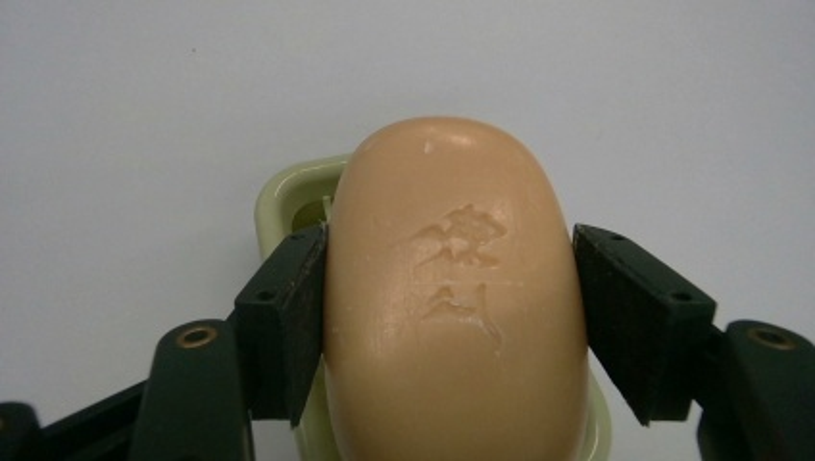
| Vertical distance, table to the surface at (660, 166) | 0.0cm |
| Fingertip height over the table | 5.3cm |
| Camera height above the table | 15.5cm |
